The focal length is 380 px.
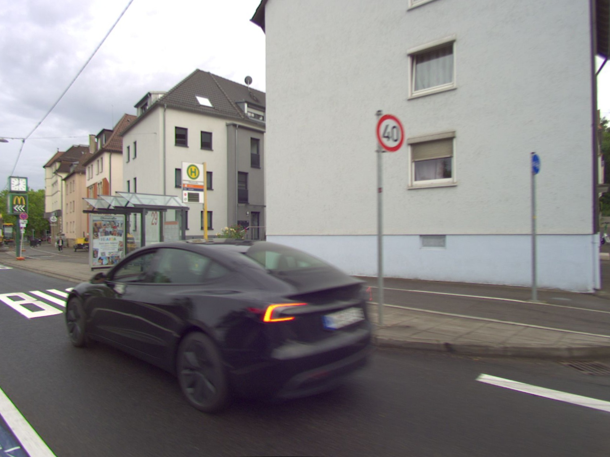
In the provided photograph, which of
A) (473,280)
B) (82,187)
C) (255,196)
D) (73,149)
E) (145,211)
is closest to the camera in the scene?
(473,280)

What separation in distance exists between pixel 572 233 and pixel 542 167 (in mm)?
1648

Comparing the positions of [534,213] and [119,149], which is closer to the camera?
[534,213]

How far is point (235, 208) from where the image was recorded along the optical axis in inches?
1096

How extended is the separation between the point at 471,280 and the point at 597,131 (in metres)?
4.41

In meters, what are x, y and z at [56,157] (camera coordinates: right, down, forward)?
(-48.24, -13.38, 71.01)

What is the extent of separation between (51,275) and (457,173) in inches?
595

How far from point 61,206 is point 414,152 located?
68.2m

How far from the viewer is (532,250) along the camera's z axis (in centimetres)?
964

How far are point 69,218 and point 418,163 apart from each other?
2185 inches

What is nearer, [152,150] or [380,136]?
[380,136]

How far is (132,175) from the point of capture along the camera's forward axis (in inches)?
1174

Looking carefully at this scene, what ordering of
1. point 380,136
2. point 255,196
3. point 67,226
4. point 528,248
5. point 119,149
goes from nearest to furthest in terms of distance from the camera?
1. point 380,136
2. point 528,248
3. point 255,196
4. point 119,149
5. point 67,226

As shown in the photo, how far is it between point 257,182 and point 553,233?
74.4 feet

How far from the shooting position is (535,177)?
380 inches

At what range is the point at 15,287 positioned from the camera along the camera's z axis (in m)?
11.3

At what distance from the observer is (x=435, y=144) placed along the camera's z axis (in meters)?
11.3

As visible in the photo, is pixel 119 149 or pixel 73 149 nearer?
pixel 119 149

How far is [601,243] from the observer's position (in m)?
8.98

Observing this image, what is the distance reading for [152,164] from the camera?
25.9 meters

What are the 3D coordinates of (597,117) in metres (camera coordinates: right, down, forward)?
(6.73, -2.50, 9.19)

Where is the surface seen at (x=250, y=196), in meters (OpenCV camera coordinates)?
(-4.23, -2.41, 28.95)

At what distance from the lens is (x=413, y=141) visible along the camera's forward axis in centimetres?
1137
